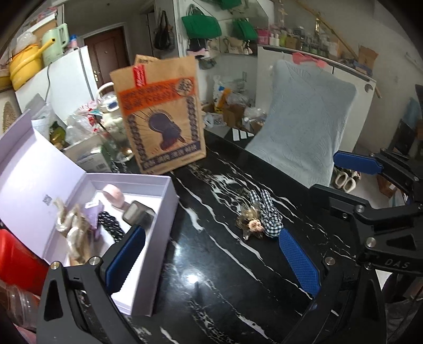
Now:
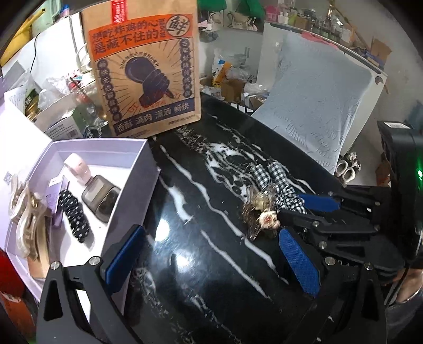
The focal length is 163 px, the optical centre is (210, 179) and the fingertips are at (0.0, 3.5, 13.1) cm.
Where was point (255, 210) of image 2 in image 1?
[247, 220]
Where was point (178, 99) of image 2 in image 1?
[188, 143]
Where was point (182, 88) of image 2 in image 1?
[190, 134]
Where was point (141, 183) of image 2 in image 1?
[168, 207]
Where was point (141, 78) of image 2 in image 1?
[160, 129]
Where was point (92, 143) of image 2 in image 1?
[124, 177]
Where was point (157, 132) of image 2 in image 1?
[174, 168]
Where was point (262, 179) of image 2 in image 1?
[253, 200]
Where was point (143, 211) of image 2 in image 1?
[170, 226]
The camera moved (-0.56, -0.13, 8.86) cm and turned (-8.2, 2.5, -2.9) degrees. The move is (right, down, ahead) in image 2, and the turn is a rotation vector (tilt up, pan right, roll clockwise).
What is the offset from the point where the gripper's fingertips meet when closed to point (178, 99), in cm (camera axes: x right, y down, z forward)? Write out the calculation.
Same point in image 1: (188, 143)
Lens distortion: too large to triangulate
Depth ≈ 22.9 cm
Right of the camera ≈ -5.0 cm
Down from the camera ≈ -12.4 cm
Offset = (right, down, depth) - fingertips = (-5.0, -12.4, 22.9) - (0.0, 3.5, 13.1) = (-5.0, -15.9, 9.8) cm
Between the fingers? no
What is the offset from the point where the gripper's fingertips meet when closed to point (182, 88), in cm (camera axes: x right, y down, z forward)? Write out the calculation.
Same point in image 1: (190, 134)
Lens distortion: too large to triangulate
Depth ≈ 21.6 cm
Right of the camera ≈ -4.3 cm
Down from the camera ≈ -13.8 cm
Offset = (right, down, depth) - fingertips = (-4.3, -13.8, 21.6) - (0.0, 3.5, 13.1) = (-4.3, -17.3, 8.5) cm
Between the fingers? no
